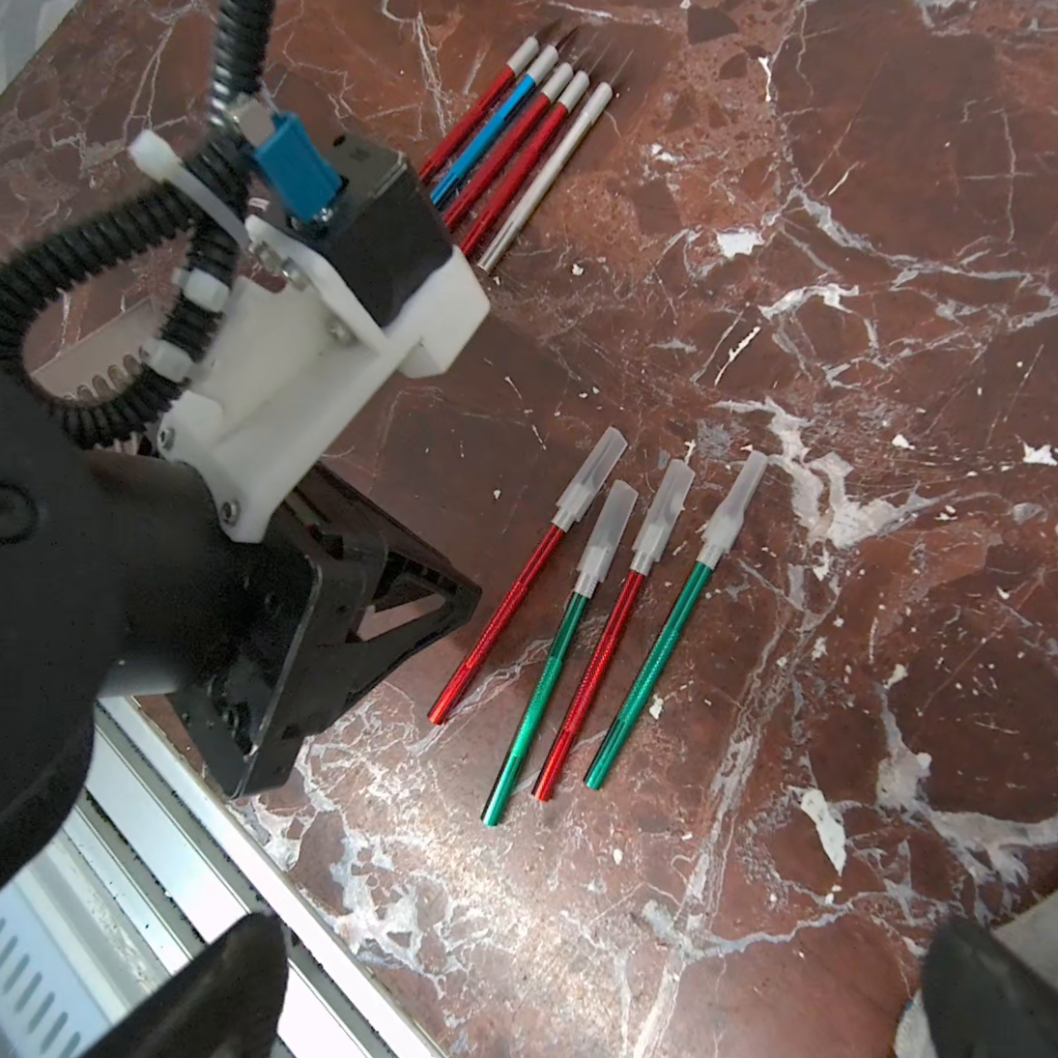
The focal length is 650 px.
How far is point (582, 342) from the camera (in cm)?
31.4
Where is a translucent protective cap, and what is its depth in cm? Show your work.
Location: (611, 448)
Edges: (557, 527), (620, 434)
Apparent size = sqrt((620 - 557)**2 + (527 - 434)**2) = 112 px
Actual size ~ 4.7 cm
Distance from the camera = focal length * actual size / apparent size = 650 * 4.7 / 112 = 27.3 cm
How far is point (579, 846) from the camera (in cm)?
25.6
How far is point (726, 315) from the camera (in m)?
0.300
